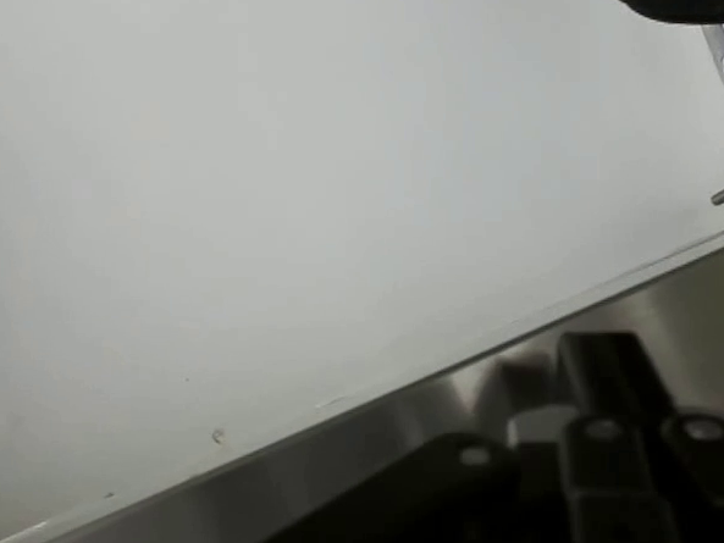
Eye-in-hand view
In this image, which is closer: the spot at [620, 104] or the spot at [518, 364]? Answer: the spot at [518, 364]
Distance of the spot at [697, 325] from the lens, in inches? Answer: 7.5 in
Give the depth of the spot at [83, 409] relative to the camera. Use inches. Answer: 24.3 in
Camera-to-spot at [465, 44] range, in inches? Answer: 26.5 in
Give the depth of the spot at [622, 126] relative to the camera. Use inches. Answer: 26.5 in
How far does the camera sit from the spot at [460, 64], in inches? Answer: 26.4 in
